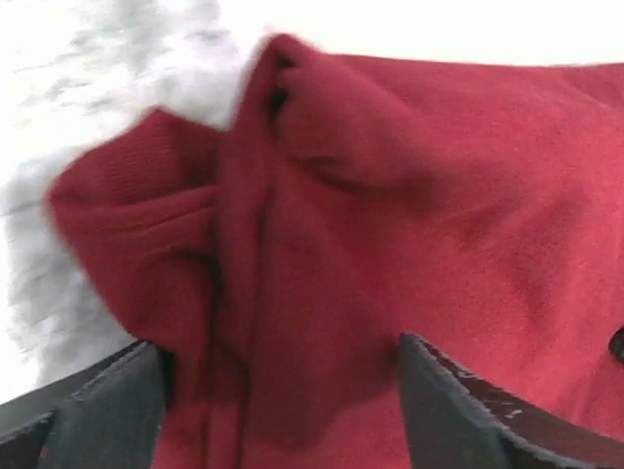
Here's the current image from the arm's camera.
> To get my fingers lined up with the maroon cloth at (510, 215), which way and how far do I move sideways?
About 2.7 in to the right, I think.
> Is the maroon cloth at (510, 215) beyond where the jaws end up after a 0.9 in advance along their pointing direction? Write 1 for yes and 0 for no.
1
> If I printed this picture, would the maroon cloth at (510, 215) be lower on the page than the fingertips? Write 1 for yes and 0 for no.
0.
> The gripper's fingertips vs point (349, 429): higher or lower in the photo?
The gripper's fingertips are higher in the photo.
